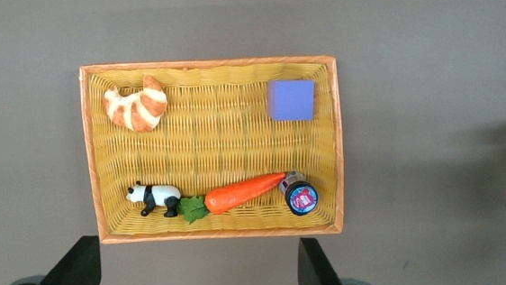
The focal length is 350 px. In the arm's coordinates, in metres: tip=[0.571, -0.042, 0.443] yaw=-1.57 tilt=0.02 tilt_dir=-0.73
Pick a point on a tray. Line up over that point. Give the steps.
Tray: at (214, 139)
Spot straight below the gripper: (211, 145)
Gap right in the image ~ 0.006 m
Gap up in the image ~ 0.010 m
Image right, in the arm's axes = (cos(yaw), sin(yaw)) = (cos(-1.57), sin(-1.57)) = (0.001, -1.000)
Image up, in the arm's axes = (-sin(yaw), cos(yaw)) = (1.000, 0.001)
Move = gap right * image right + gap up * image up = 0.006 * (0.001, -1.000) + 0.010 * (1.000, 0.001) = (0.010, -0.006) m
Goal = tip + move = (0.571, -0.042) + (0.010, -0.006) = (0.581, -0.048) m
Distance to move = sqrt(0.010**2 + (-0.006)**2) = 0.012 m
Lined up to begin with (within 0.02 m)? 0.012 < 0.02, so yes
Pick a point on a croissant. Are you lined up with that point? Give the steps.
Croissant: at (137, 112)
Spot straight below the gripper: (211, 145)
Gap right in the image ~ -0.115 m
Gap up in the image ~ 0.060 m
Image right, in the arm's axes = (cos(yaw), sin(yaw)) = (cos(-1.57), sin(-1.57)) = (0.001, -1.000)
Image up, in the arm's axes = (-sin(yaw), cos(yaw)) = (1.000, 0.001)
Move = gap right * image right + gap up * image up = -0.115 * (0.001, -1.000) + 0.060 * (1.000, 0.001) = (0.060, 0.115) m
Goal = tip + move = (0.571, -0.042) + (0.060, 0.115) = (0.631, 0.073) m
Distance to move = sqrt(0.060**2 + 0.115**2) = 0.130 m
Lined up (within 0.02 m)? 0.130 >= 0.02, so no
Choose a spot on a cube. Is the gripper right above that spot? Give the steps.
Cube: at (291, 96)
Spot straight below the gripper: (211, 145)
Gap right in the image ~ 0.125 m
Gap up in the image ~ 0.080 m
Image right, in the arm's axes = (cos(yaw), sin(yaw)) = (cos(-1.57), sin(-1.57)) = (0.001, -1.000)
Image up, in the arm's axes = (-sin(yaw), cos(yaw)) = (1.000, 0.001)
Move = gap right * image right + gap up * image up = 0.125 * (0.001, -1.000) + 0.080 * (1.000, 0.001) = (0.080, -0.125) m
Goal = tip + move = (0.571, -0.042) + (0.080, -0.125) = (0.651, -0.167) m
Distance to move = sqrt(0.080**2 + (-0.125)**2) = 0.148 m
Lined up (within 0.02 m)? 0.148 >= 0.02, so no
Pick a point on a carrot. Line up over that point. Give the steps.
Carrot: at (230, 196)
Spot straight below the gripper: (211, 145)
Gap right in the image ~ 0.031 m
Gap up in the image ~ -0.083 m
Image right, in the arm's axes = (cos(yaw), sin(yaw)) = (cos(-1.57), sin(-1.57)) = (0.001, -1.000)
Image up, in the arm's axes = (-sin(yaw), cos(yaw)) = (1.000, 0.001)
Move = gap right * image right + gap up * image up = 0.031 * (0.001, -1.000) + (-0.083) * (1.000, 0.001) = (-0.083, -0.031) m
Goal = tip + move = (0.571, -0.042) + (-0.083, -0.031) = (0.488, -0.073) m
Distance to move = sqrt((-0.083)**2 + (-0.031)**2) = 0.089 m
Lined up to begin with (within 0.02 m)? 0.089 >= 0.02, so no
